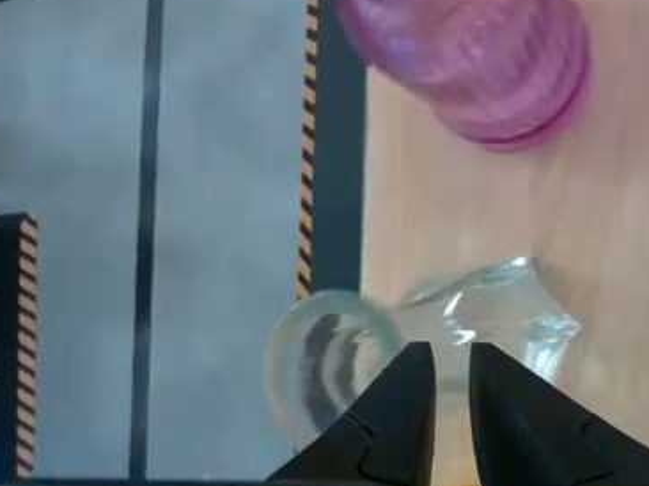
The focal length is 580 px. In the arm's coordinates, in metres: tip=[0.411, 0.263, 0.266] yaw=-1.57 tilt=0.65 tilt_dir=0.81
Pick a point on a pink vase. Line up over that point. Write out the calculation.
Pink vase: at (461, 15)
Spot straight below the gripper: (590, 341)
Gap right in the image: about -0.009 m
Gap up in the image: about 0.084 m
Image right, in the arm's axes = (cos(yaw), sin(yaw)) = (cos(-1.57), sin(-1.57)) = (0.001, -1.000)
Image up, in the arm's axes = (-sin(yaw), cos(yaw)) = (1.000, 0.001)
Move = gap right * image right + gap up * image up = -0.009 * (0.001, -1.000) + 0.084 * (1.000, 0.001) = (0.084, 0.009) m
Target = tip + move = (0.411, 0.263) + (0.084, 0.009) = (0.495, 0.272) m
Distance to move = sqrt(0.084^2 + 0.009^2) = 0.084 m
Already lined up (within 0.02 m)? 0.084 >= 0.02, so no
